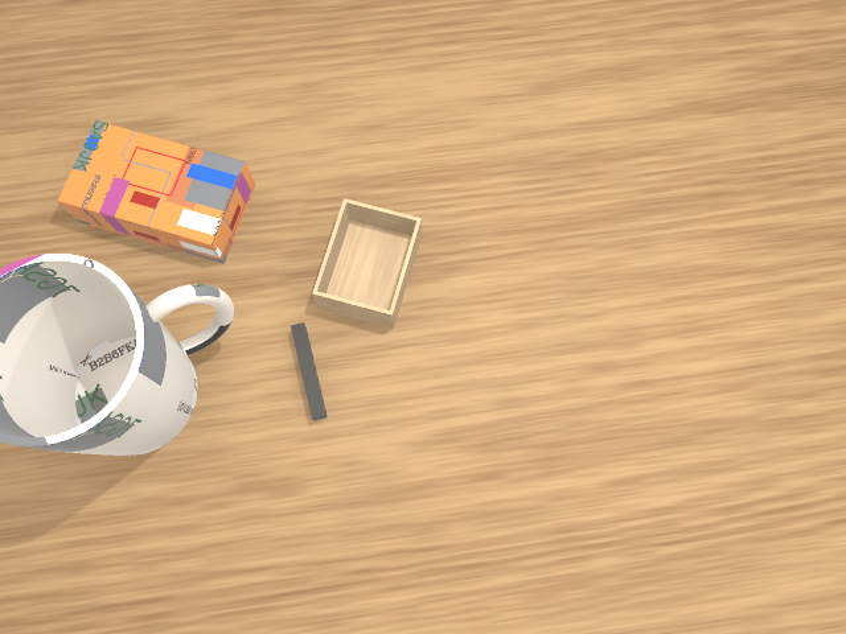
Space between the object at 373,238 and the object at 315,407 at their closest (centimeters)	1.5 cm
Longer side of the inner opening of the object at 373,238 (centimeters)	6.1 cm
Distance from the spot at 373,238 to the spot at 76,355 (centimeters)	19.6 cm
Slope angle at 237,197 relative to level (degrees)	89°
